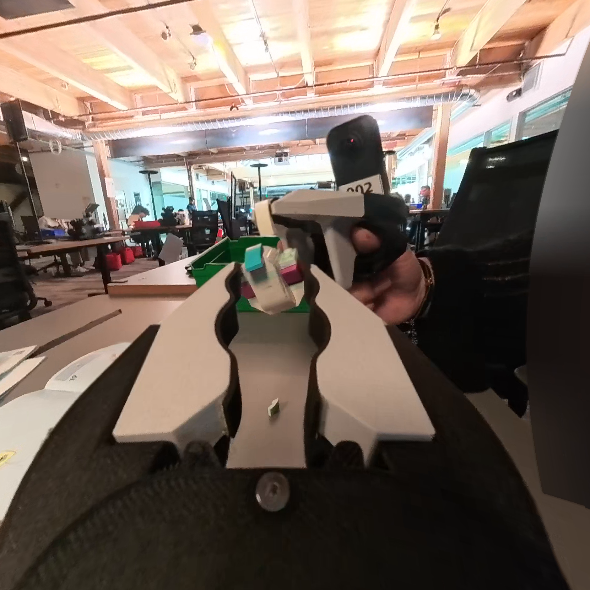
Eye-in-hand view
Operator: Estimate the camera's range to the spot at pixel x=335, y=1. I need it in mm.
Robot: 3799
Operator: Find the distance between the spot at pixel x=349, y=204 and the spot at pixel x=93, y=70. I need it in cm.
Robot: 694.2
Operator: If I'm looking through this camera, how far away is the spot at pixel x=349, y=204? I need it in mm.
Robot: 166
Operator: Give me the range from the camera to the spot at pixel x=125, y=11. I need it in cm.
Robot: 273.8
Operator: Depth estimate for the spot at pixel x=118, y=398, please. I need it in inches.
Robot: 2.6
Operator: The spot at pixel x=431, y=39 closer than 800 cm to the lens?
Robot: yes
